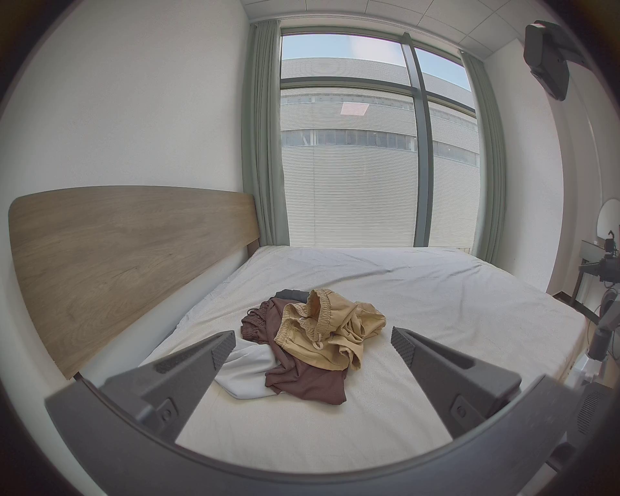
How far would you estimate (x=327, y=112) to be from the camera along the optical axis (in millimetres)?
1326

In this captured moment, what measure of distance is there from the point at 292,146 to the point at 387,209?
3.599 feet

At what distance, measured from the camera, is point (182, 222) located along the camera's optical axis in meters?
0.59

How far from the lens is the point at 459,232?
144.2 cm

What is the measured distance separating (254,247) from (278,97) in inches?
54.20

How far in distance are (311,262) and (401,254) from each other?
0.73 meters

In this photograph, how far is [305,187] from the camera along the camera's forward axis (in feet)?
4.94

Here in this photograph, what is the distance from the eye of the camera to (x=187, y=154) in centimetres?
63.5

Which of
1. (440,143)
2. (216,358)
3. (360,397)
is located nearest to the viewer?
(216,358)

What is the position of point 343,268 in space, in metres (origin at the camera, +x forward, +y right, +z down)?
(0.989, 0.199, 0.125)

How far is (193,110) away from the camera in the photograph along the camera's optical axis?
0.61 metres

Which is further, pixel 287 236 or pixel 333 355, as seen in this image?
pixel 287 236

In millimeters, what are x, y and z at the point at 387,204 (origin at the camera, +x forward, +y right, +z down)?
(1520, 754, -424)

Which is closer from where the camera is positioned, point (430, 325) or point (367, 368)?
point (367, 368)

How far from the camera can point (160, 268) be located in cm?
45.6

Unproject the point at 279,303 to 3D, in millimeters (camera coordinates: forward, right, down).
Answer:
(543, -103, 188)

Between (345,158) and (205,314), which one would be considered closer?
(205,314)

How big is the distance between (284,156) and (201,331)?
151.1 cm

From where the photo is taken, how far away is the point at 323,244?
1621 millimetres

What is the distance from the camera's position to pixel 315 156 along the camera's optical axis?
1.44 m

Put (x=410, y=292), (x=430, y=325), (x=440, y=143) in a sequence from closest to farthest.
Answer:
(x=430, y=325)
(x=410, y=292)
(x=440, y=143)

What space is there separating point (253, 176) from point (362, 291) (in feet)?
4.12

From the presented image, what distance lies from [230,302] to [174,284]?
0.755 ft
